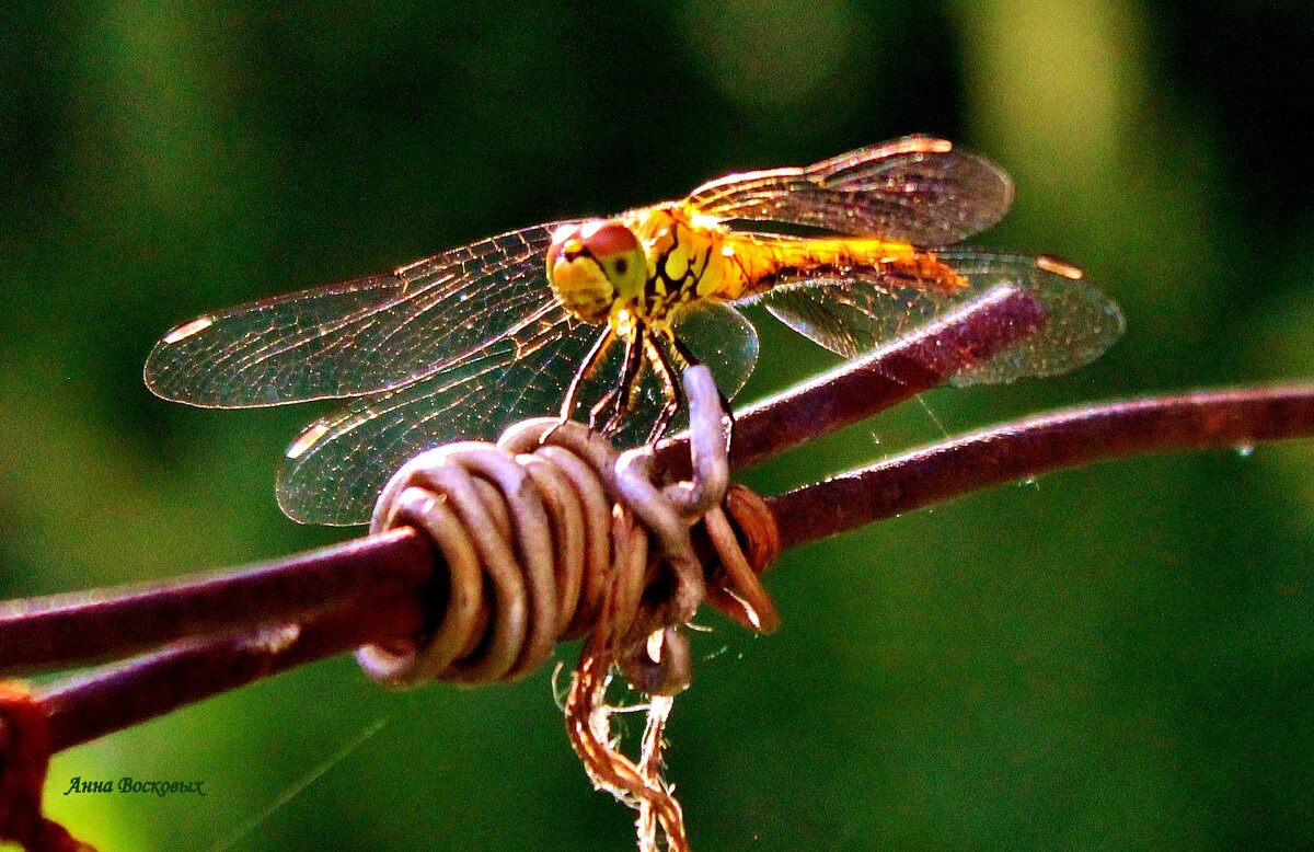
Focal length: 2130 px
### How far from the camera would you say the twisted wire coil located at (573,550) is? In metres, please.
Approximately 0.122 m.

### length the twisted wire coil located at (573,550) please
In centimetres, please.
Approximately 2.5 cm.

